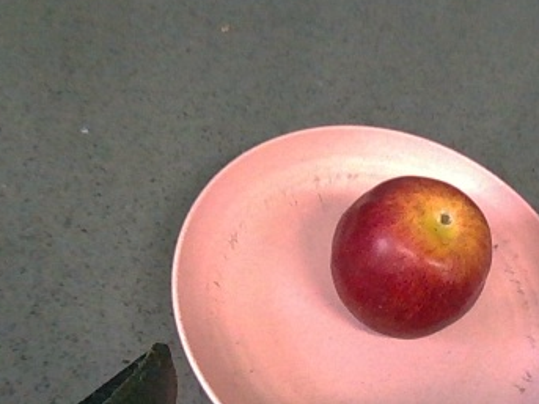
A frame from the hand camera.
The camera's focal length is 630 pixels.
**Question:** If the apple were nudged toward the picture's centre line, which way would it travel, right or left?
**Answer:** left

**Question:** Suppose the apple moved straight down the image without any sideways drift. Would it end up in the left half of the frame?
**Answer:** no

